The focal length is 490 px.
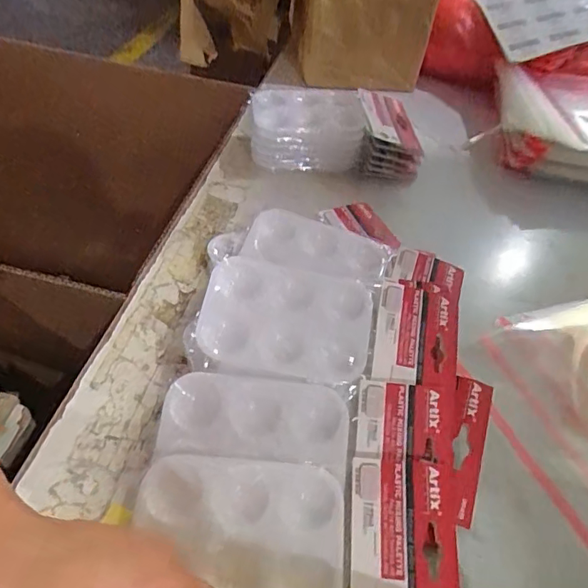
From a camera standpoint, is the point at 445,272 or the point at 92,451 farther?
the point at 445,272

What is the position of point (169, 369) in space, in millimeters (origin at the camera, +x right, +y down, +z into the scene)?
(-98, 59, 390)

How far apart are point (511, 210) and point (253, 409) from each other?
0.480 m

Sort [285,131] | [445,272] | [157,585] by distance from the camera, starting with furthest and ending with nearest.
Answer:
1. [285,131]
2. [445,272]
3. [157,585]

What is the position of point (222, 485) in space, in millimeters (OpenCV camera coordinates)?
(-44, 118, 307)

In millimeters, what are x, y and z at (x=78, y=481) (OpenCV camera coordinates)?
(-139, 122, 322)

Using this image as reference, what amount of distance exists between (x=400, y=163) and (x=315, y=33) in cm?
38.4

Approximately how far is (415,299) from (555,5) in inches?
20.24

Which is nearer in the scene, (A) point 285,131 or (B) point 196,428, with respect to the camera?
(B) point 196,428

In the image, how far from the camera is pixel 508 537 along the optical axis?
0.322m

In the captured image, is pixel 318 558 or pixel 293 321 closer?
pixel 318 558

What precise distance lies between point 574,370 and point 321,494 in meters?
0.245

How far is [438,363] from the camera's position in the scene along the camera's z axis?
1.207 feet

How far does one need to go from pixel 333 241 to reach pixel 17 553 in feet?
1.057

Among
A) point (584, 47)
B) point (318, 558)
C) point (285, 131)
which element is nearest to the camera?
point (318, 558)

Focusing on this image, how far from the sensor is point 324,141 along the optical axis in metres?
0.527

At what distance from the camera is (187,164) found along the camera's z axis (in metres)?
0.801

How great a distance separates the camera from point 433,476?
313 mm

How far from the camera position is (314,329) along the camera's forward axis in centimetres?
36.3

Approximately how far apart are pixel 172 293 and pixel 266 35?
1.834 ft

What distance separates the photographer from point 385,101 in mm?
616

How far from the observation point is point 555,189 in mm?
610

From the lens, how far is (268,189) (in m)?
0.555
